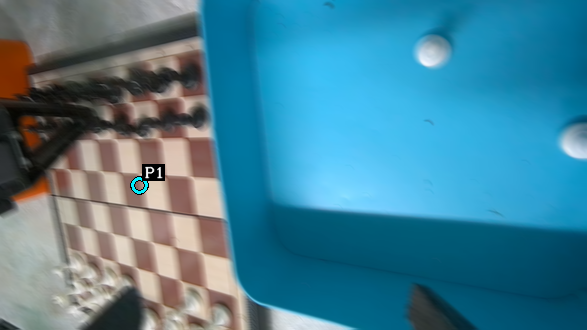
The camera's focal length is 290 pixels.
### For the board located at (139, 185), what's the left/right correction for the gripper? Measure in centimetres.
12.4 cm to the left.

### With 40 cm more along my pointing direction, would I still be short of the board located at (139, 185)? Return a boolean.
False

